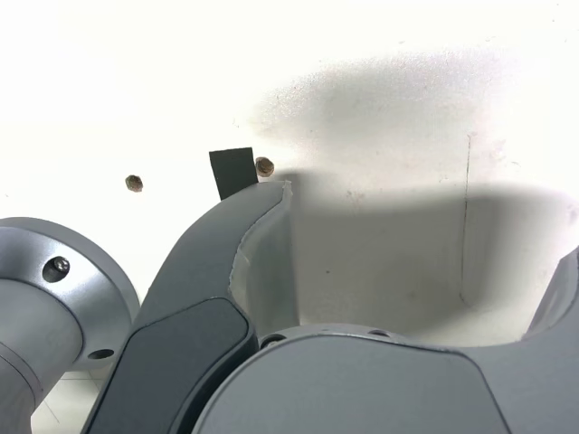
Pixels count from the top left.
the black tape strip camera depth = 162 mm
